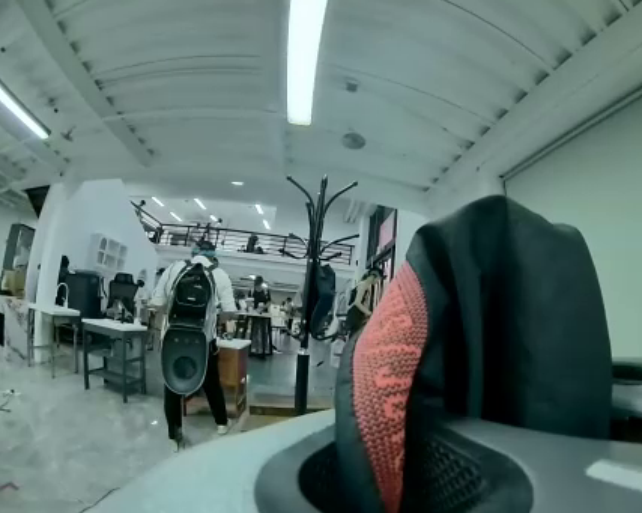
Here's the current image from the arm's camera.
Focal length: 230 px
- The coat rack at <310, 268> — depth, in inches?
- 36.6 in
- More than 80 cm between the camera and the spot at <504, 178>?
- yes
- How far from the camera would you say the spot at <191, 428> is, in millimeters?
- 1693 mm
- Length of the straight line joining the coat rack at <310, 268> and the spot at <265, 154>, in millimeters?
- 2256 mm
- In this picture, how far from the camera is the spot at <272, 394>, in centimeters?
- 229.1 cm
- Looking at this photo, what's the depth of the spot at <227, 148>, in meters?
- 2.630 m
